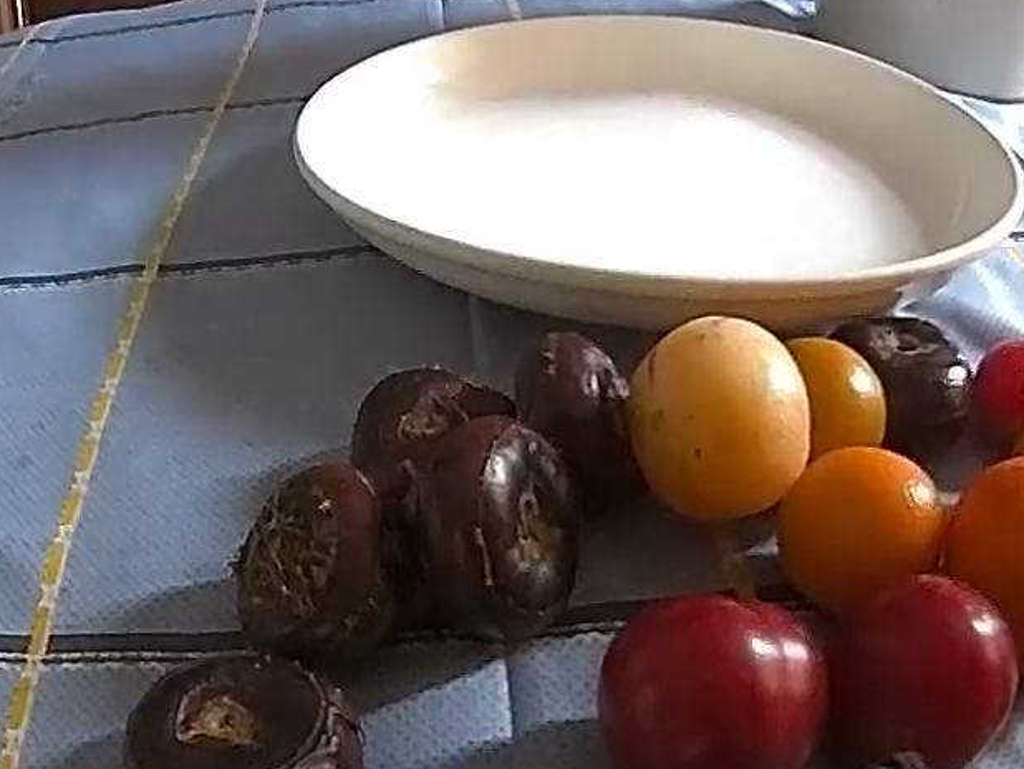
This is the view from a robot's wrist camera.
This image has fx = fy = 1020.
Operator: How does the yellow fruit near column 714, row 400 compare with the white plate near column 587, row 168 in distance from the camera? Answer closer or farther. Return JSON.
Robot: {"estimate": "closer"}
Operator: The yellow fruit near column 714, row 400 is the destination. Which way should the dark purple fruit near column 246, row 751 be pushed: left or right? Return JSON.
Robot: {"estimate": "right"}
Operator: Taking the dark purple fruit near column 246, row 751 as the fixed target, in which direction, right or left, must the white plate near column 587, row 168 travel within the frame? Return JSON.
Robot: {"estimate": "left"}
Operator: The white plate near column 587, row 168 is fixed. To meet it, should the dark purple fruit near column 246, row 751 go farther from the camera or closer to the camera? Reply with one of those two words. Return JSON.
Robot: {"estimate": "farther"}
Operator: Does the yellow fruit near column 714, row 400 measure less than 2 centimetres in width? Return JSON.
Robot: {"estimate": false}
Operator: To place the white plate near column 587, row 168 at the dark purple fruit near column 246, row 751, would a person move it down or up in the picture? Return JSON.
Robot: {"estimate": "down"}
